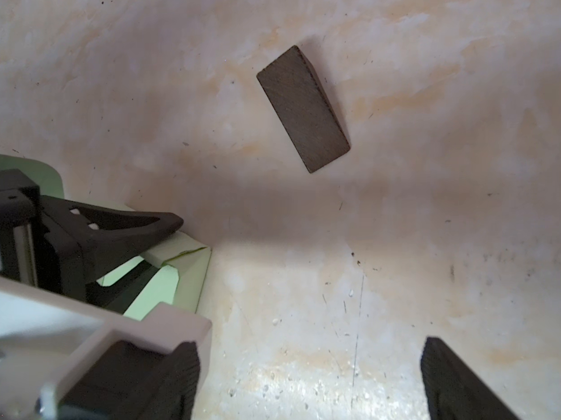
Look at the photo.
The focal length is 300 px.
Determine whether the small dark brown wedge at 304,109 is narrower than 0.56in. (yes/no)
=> No.
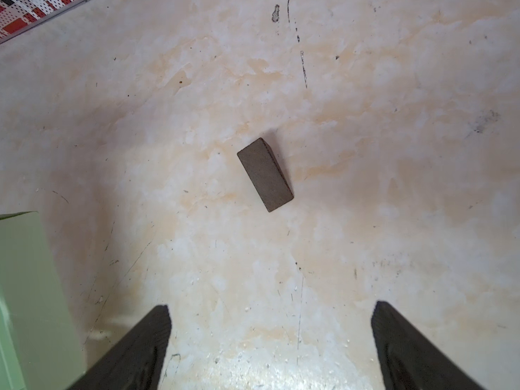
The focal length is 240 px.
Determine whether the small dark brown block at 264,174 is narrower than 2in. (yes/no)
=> Yes.
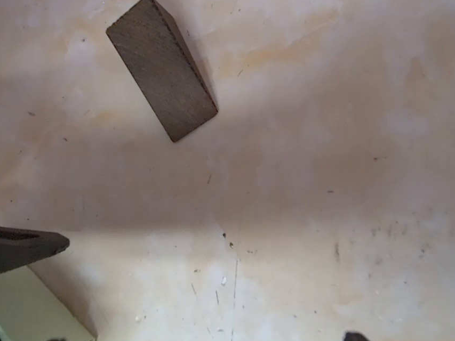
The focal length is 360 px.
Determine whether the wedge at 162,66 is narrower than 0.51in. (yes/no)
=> No.
